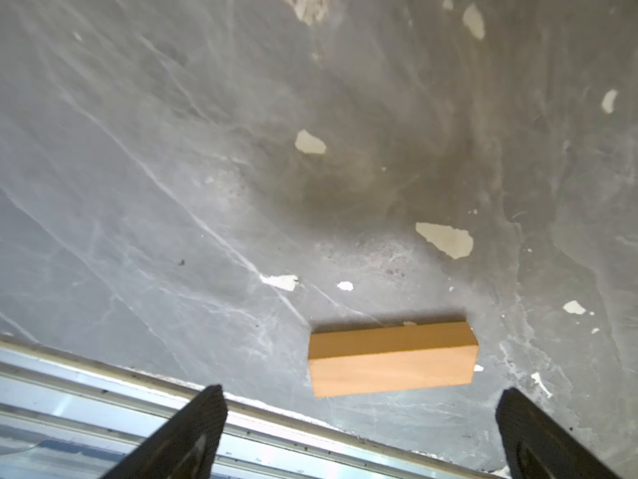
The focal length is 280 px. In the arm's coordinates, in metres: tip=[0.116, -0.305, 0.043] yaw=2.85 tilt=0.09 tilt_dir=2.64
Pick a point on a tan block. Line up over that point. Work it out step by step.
Tan block: pixel (390, 359)
Spot straight below the gripper: (348, 317)
Gap right in the picture ~ 0.017 m
Gap up in the picture ~ -0.009 m
Picture right, in the arm's axes = (cos(yaw), sin(yaw)) = (cos(2.85), sin(2.85)) = (-0.958, 0.287)
Picture up, in the arm's axes = (-sin(yaw), cos(yaw)) = (-0.287, -0.958)
Move = gap right * picture right + gap up * picture up = 0.017 * (-0.958, 0.287) + (-0.009) * (-0.287, -0.958) = (-0.014, 0.014) m
New position = tip + move = (0.116, -0.305) + (-0.014, 0.014) = (0.102, -0.291) m
Distance to move = sqrt((-0.014)**2 + 0.014**2) = 0.01980 m
Lined up before the move (within 0.02 m)? 0.01980 < 0.02, so yes
